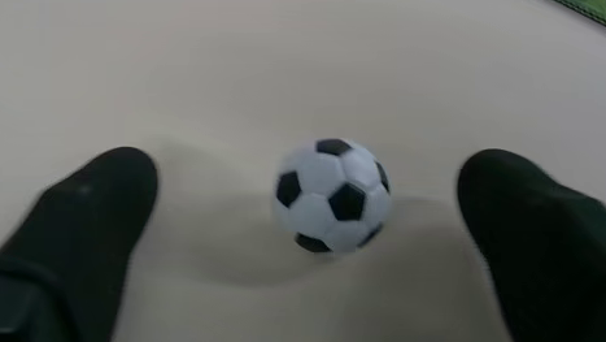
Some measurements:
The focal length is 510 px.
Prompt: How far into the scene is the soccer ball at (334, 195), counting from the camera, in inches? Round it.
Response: around 4 inches

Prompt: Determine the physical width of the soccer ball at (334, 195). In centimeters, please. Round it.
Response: around 2 centimeters

